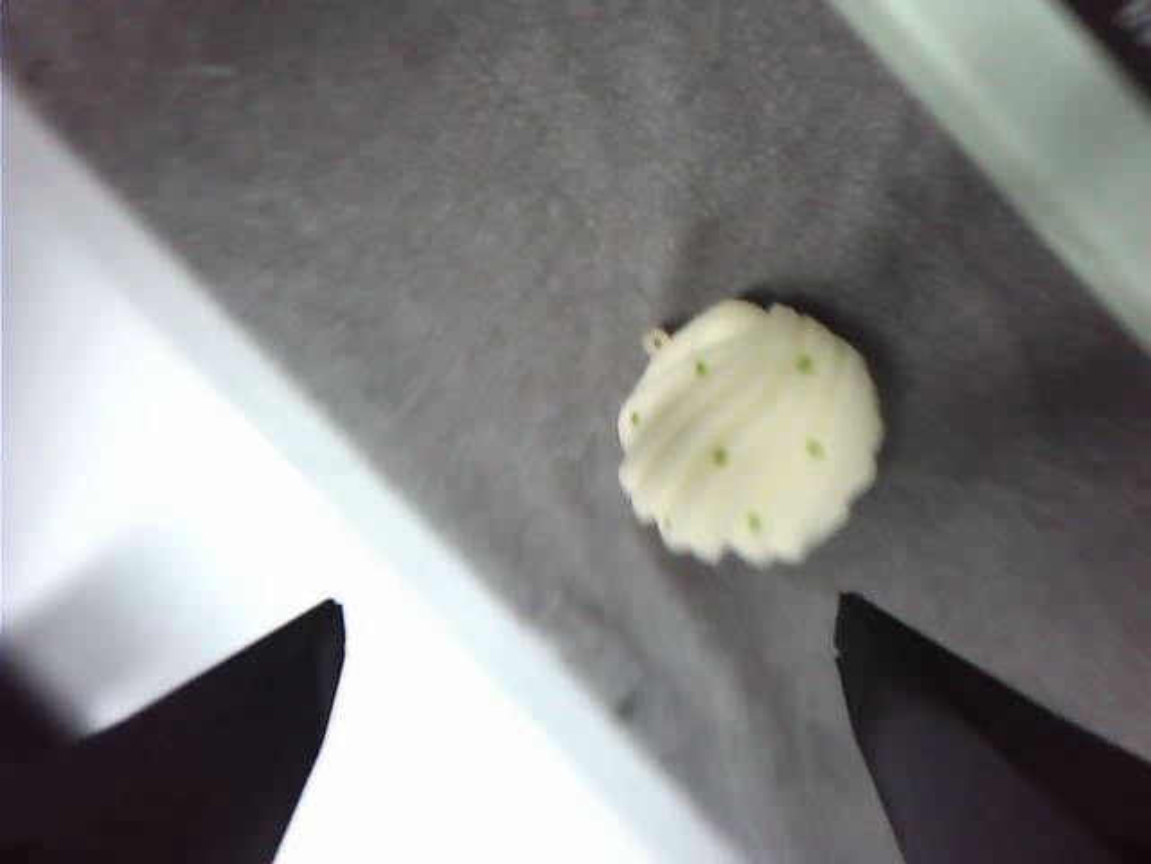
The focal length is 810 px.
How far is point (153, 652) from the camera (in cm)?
23.9
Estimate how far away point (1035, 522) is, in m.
0.189
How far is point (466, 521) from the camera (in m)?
0.214
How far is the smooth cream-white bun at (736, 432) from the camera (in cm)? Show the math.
Real span ≈ 5.6 cm
Edges: (619, 432), (882, 432)
Apparent span = 882 - 619 = 263 px
Distance = focal length * real span / apparent span = 810 * 5.6 / 263 = 17.2 cm
